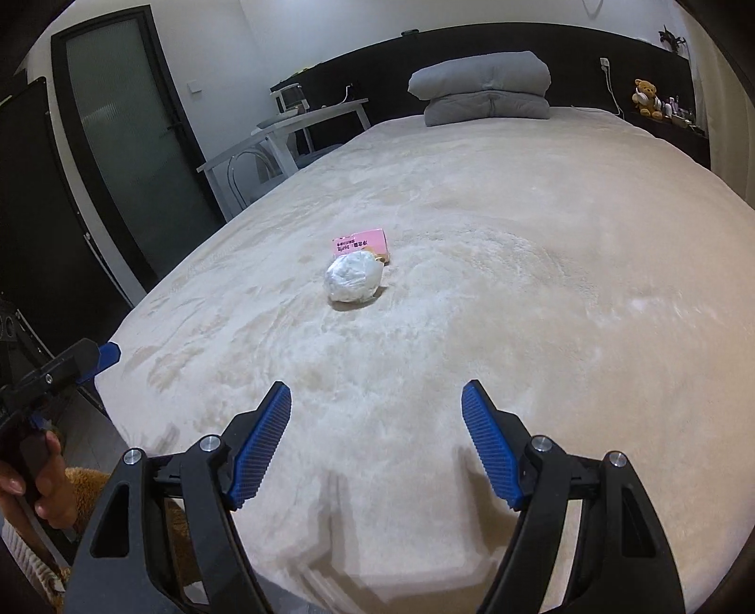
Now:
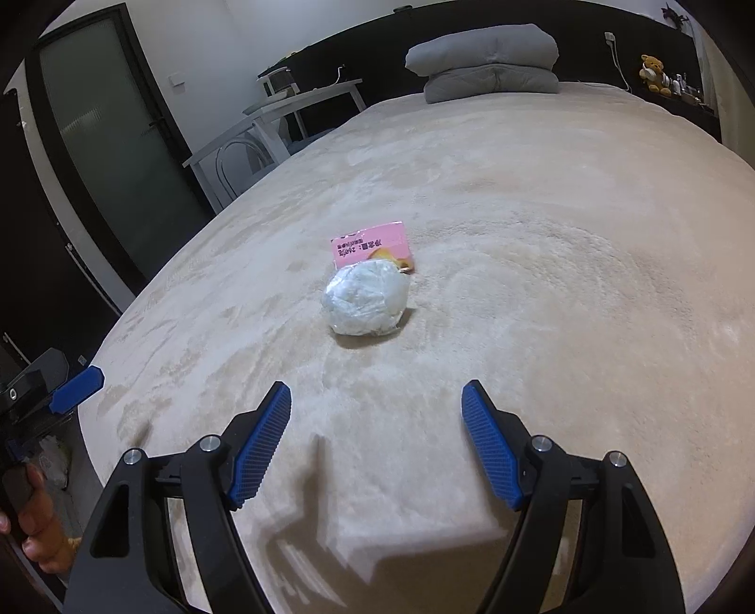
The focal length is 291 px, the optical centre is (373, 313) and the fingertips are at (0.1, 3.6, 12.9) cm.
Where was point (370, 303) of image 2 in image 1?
[355, 278]
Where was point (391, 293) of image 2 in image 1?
[370, 272]
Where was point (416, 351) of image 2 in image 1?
[385, 311]
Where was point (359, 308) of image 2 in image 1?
[349, 281]
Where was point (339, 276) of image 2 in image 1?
[337, 261]
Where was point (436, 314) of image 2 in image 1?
[400, 289]
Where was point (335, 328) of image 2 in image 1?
[332, 296]
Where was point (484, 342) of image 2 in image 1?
[428, 304]
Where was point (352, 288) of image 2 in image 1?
[345, 268]
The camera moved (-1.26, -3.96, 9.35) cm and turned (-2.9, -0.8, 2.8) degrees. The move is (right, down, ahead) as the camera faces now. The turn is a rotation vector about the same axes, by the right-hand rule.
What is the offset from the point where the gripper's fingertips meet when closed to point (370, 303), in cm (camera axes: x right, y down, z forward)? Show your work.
In image 1: (355, 278)
Lens distortion: small
Without the rotation = (355, 278) rotated by (2.9, 0.8, -2.8) degrees = (357, 264)
Shift in y = 264 - 303 = -39 px
Pixels from centre = 264 - 313 = -49 px
Depth = (focal length * move down - pixels from centre * move ahead) / shift = (291 * (-3.96) - (-49) * 9.35) / (-39) = (-1152.36 - (-458.15)) / (-39) = -694.21 / (-39) = 17.8 cm
Right of the camera = (x - centre x) * depth / focal length = (370 - 373) * 17.8 / 291 = -0.2 cm
Down from the camera = (y - centre y) * depth / focal length = (303 - 313) * 17.8 / 291 = -0.6 cm
Offset = (right, down, depth) - fingertips = (-0.2, -0.6, 17.8) - (0.1, 3.6, 12.9) = (-0.3, -4.2, 4.9) cm
Between the fingers? no
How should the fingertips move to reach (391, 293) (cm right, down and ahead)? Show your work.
In image 1: (370, 272)
Lens distortion: small
Without the rotation = (370, 272) rotated by (2.9, 0.8, -2.8) degrees = (372, 257)
Shift in y = 257 - 293 = -36 px
Pixels from centre = 257 - 313 = -56 px
Depth = (focal length * move down - pixels from centre * move ahead) / shift = (291 * (-3.96) - (-56) * 9.35) / (-36) = (-1152.36 - (-523.6)) / (-36) = -628.76 / (-36) = 17.5 cm
Right of the camera = (x - centre x) * depth / focal length = (391 - 373) * 17.5 / 291 = 1.1 cm
Down from the camera = (y - centre y) * depth / focal length = (293 - 313) * 17.5 / 291 = -1.2 cm
Offset = (right, down, depth) - fingertips = (1.1, -1.2, 17.5) - (0.1, 3.6, 12.9) = (1.0, -4.8, 4.6) cm
Between the fingers? no
